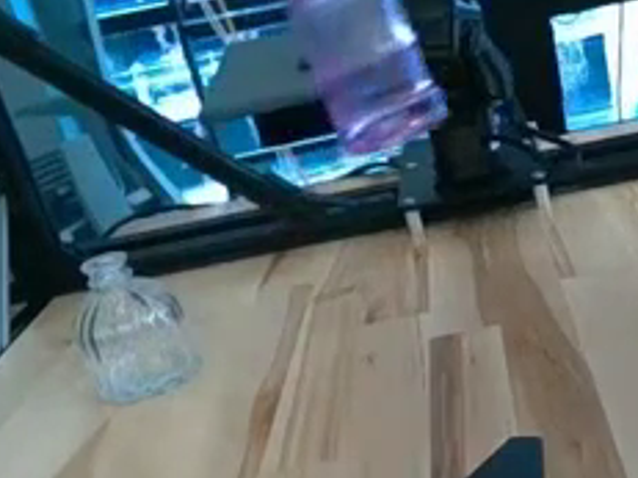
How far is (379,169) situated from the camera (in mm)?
873

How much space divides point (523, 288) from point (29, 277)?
432mm

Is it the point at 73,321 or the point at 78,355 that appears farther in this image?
the point at 73,321

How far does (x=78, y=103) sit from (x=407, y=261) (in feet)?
0.960

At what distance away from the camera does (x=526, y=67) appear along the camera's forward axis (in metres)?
1.138

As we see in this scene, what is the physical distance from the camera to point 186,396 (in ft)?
1.879

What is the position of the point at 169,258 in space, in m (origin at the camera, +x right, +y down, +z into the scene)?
(-0.117, 0.018, 0.803)

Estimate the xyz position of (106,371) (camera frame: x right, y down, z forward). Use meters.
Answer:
(-0.124, 0.082, 0.591)

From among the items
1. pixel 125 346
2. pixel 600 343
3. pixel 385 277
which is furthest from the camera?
pixel 385 277

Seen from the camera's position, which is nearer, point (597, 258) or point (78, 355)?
point (597, 258)

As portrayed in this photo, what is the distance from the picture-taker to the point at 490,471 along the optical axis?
0.297 feet

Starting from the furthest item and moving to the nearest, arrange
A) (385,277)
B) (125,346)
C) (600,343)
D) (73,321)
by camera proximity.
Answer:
(73,321) → (385,277) → (125,346) → (600,343)

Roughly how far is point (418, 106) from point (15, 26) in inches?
14.38

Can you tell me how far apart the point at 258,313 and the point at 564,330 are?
9.49 inches

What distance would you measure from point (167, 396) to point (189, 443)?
2.75 inches

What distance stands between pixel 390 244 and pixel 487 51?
173mm

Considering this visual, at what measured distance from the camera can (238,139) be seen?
113.1cm

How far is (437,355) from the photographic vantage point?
53.1 centimetres

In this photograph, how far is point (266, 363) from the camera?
1.917ft

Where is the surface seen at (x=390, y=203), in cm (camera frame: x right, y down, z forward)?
(6.2, -3.0, 76.4)

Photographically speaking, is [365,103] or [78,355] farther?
[78,355]

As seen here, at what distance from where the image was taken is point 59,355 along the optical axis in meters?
0.693

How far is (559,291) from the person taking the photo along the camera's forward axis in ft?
1.859
